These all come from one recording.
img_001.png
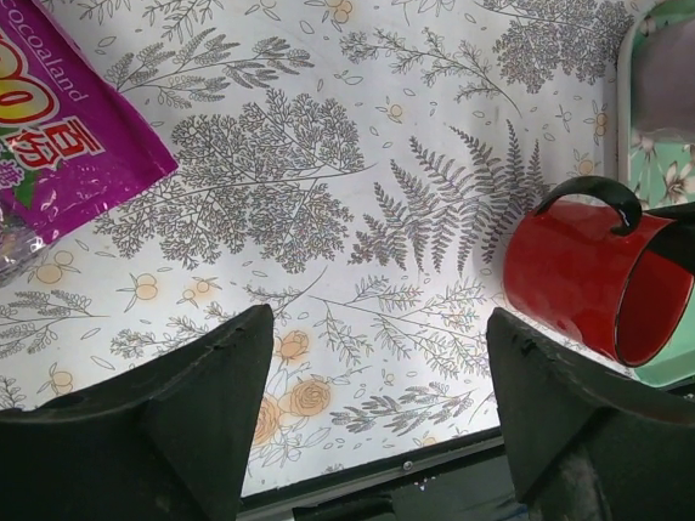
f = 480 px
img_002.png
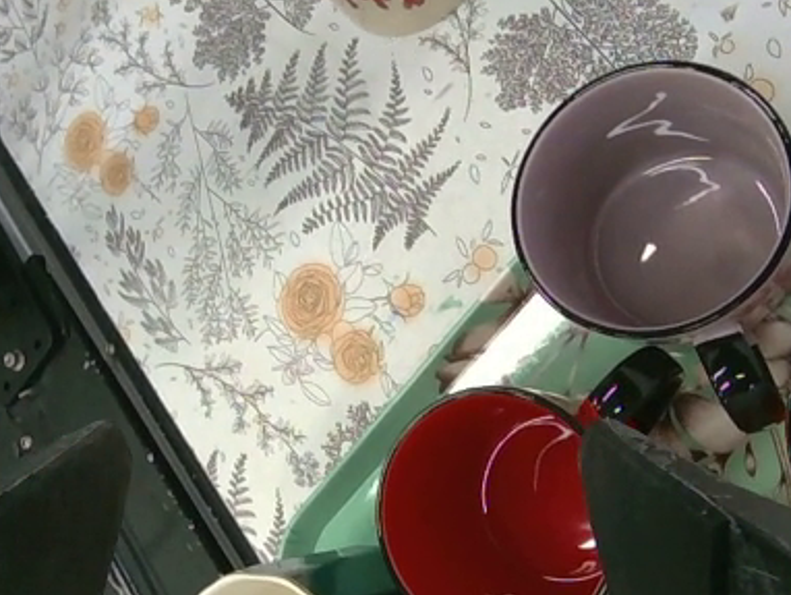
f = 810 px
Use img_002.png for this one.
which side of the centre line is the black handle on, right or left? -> Right.
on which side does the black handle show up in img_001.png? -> Right.
